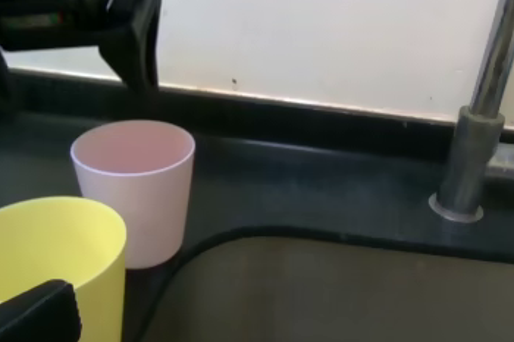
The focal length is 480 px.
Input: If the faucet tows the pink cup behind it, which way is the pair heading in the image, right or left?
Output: right
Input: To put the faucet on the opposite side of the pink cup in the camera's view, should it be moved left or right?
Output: left
